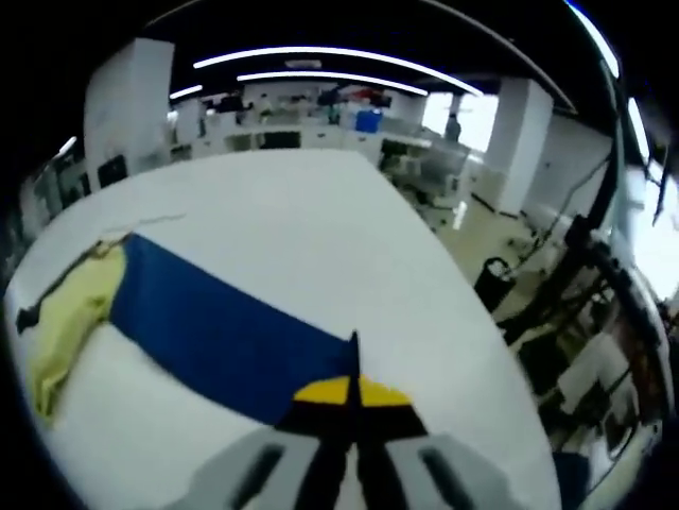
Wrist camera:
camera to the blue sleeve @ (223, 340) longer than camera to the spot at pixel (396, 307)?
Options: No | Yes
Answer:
No
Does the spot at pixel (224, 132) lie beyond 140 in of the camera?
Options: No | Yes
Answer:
No
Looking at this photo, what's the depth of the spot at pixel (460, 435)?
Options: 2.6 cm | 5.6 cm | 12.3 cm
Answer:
12.3 cm
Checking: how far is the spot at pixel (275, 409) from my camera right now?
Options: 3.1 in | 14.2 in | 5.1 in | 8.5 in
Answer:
5.1 in
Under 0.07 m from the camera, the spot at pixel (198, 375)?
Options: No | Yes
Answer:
No
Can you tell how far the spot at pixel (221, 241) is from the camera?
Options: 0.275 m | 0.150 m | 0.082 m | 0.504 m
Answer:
0.275 m
